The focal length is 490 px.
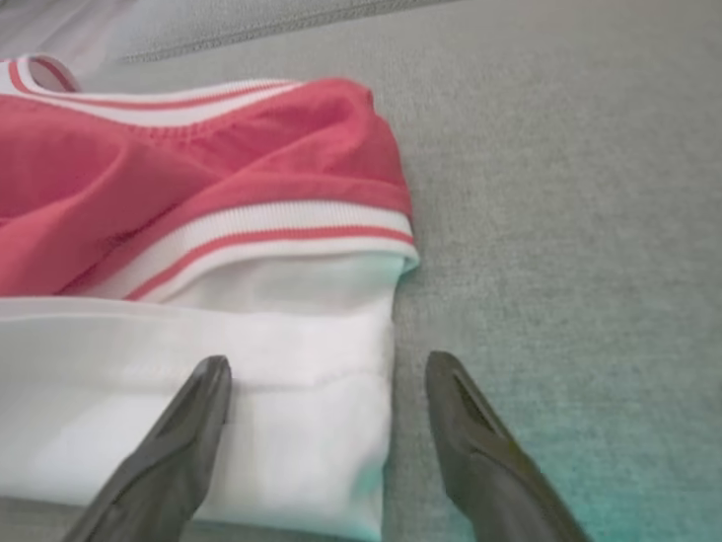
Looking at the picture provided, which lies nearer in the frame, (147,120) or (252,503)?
(252,503)

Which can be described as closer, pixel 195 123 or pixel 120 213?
pixel 120 213

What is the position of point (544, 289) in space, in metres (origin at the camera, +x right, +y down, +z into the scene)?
(0.044, 0.005, 0.120)

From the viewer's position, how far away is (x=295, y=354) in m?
0.11

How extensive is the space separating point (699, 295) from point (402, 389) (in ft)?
0.23

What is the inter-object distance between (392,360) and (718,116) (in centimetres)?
13.6

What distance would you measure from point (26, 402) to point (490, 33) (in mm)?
234

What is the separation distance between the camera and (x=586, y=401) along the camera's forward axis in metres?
0.10

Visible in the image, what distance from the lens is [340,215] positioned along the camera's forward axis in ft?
0.41

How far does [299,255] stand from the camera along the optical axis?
4.66 inches

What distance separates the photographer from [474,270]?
12.7 centimetres

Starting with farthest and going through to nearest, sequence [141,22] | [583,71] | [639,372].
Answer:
1. [141,22]
2. [583,71]
3. [639,372]

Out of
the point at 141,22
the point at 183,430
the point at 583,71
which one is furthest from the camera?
the point at 141,22

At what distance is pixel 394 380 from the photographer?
10.8cm

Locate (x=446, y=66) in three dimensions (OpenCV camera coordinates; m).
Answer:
(0.034, -0.083, 0.213)

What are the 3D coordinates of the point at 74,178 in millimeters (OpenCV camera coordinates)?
(-78, -26, 130)

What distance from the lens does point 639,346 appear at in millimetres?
107

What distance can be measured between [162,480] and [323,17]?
46.6 centimetres

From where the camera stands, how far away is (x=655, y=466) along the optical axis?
0.294 feet

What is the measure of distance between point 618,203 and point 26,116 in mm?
165

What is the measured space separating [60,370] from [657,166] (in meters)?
0.17

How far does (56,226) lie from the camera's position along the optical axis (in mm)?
115
